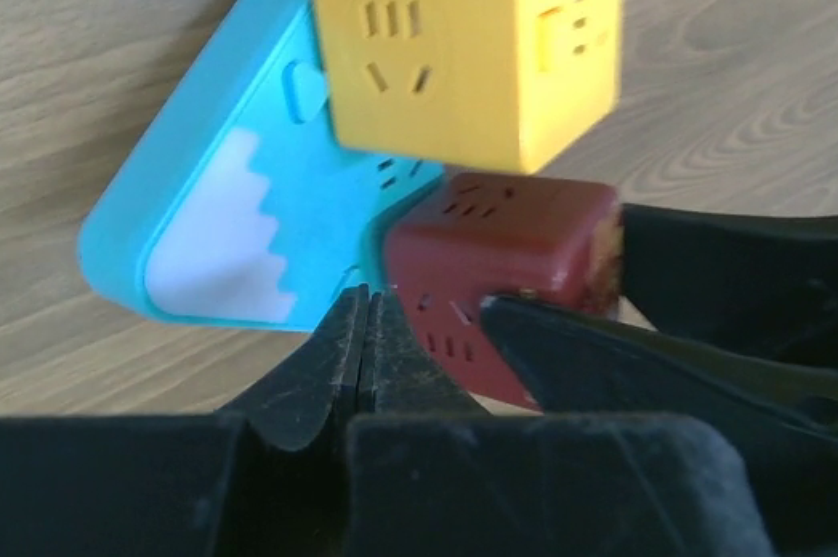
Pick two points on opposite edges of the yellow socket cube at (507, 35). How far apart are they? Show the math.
Actual size: about 7.4 cm
Edge pixels: (323, 55), (621, 23)
Size in pixels = sqrt((621 - 323)^2 + (55 - 23)^2) = 300 px
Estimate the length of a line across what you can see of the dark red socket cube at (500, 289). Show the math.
Actual size: about 7.2 cm
Edge pixels: (389, 282), (618, 298)
Size in pixels = sqrt((618 - 389)^2 + (298 - 282)^2) = 230 px
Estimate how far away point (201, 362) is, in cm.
23.0
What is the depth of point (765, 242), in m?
0.187
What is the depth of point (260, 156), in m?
0.158
